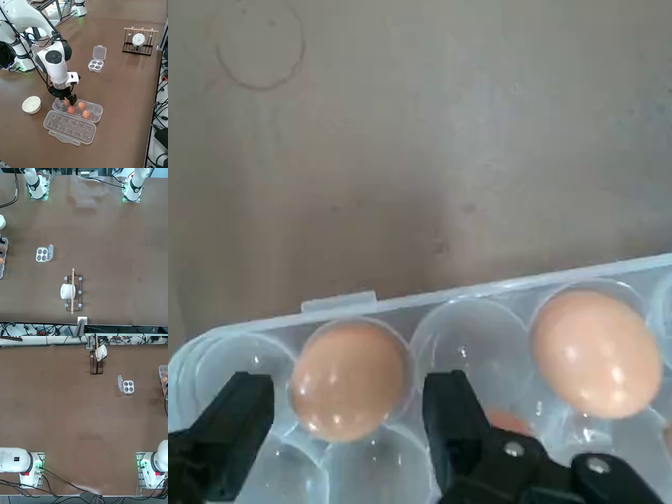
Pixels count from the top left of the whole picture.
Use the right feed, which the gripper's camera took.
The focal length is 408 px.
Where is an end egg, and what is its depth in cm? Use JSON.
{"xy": [348, 378], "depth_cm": 14.4}
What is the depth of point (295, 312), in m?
0.20
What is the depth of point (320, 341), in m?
0.15
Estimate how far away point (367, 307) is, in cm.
16.0
